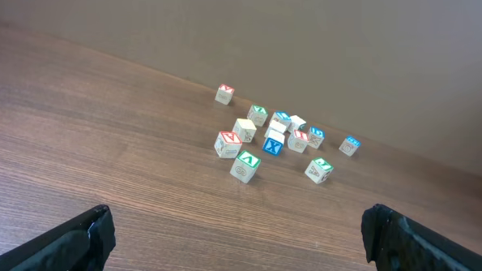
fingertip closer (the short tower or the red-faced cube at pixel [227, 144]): the red-faced cube
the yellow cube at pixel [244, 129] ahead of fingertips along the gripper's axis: 13.2 inches
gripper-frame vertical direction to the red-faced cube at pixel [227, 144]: down
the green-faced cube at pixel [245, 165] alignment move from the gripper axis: 0.2 inches right, 5.6 inches down
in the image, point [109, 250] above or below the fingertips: below
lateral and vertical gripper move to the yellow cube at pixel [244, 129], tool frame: 0.1 inches right, 5.3 inches down
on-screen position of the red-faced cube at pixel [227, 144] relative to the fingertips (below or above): above
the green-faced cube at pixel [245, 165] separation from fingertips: 10.9 inches
